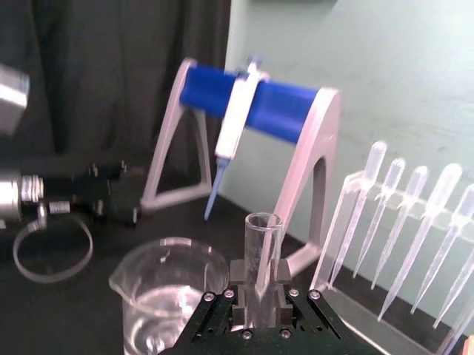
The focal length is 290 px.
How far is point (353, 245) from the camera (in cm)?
81.8
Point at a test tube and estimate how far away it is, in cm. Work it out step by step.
Position in the image: (262, 301)
Edges: (244, 269), (277, 270)
Apparent span = √((277 - 244)² + (270 - 269)²) = 33 px
Actual span ≈ 1.6 cm
Distance from the camera = focal length × actual span / apparent span = 290 × 1.6 / 33 = 14.1 cm
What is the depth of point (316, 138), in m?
0.341
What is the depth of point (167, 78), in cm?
82.1
